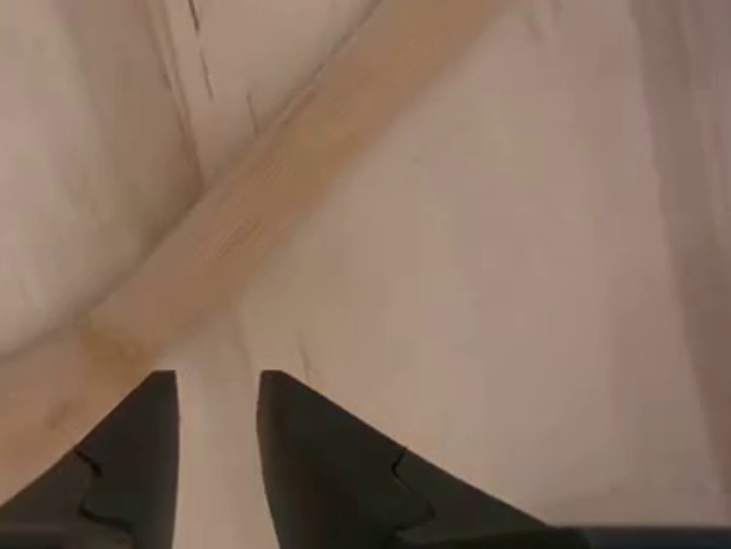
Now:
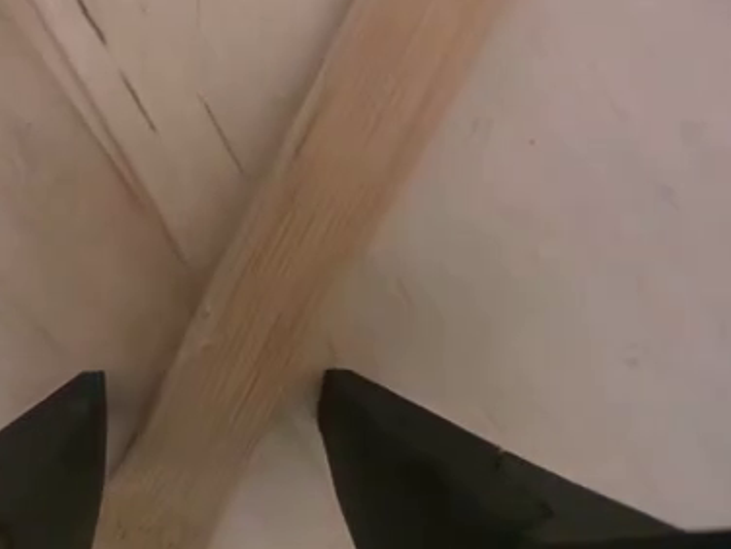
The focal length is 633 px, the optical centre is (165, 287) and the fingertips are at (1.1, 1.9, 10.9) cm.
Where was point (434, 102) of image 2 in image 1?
[376, 132]
